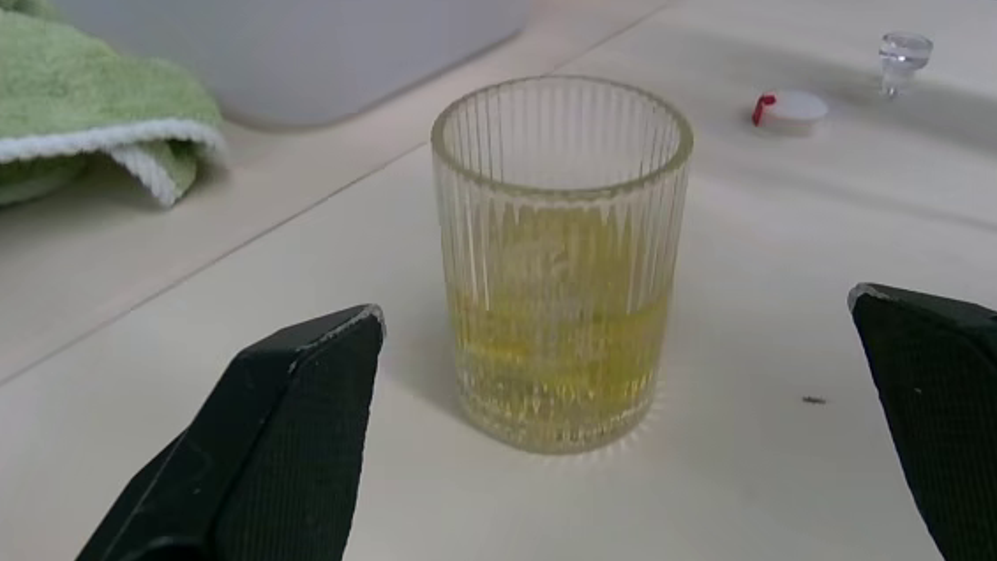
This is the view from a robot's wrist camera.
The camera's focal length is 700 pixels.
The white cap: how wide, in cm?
3.6cm.

